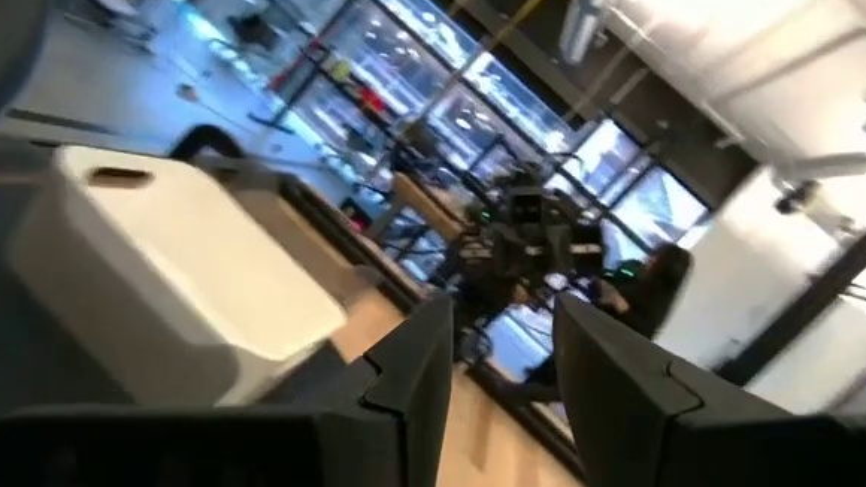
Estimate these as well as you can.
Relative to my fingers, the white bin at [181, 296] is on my left.
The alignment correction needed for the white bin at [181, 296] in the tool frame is 16.8 centimetres to the left and 6.9 centimetres down.
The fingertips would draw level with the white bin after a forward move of 14.4 centimetres.
